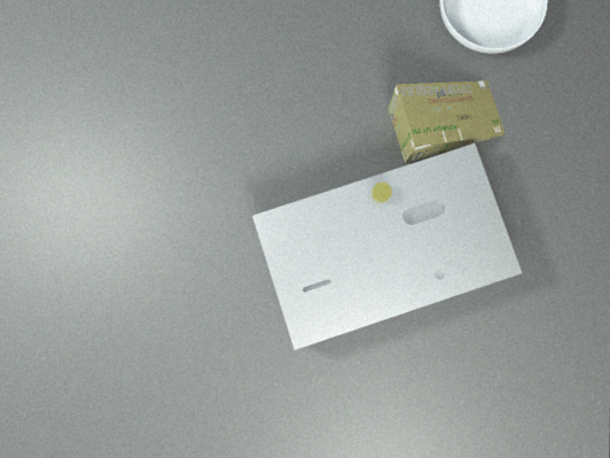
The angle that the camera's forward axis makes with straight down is 6 degrees.
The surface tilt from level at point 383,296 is 0 degrees.
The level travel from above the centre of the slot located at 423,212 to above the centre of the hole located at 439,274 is 5.8 cm.
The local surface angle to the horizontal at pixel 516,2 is 0 degrees.
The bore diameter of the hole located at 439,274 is 0.9 cm.
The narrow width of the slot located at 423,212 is 1.6 cm.
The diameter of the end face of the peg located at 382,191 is 1.8 cm.
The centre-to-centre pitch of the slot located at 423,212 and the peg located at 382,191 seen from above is 4.2 cm.
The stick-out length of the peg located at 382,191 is 1.3 cm.
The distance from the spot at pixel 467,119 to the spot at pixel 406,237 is 13.0 cm.
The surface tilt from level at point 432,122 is 33 degrees.
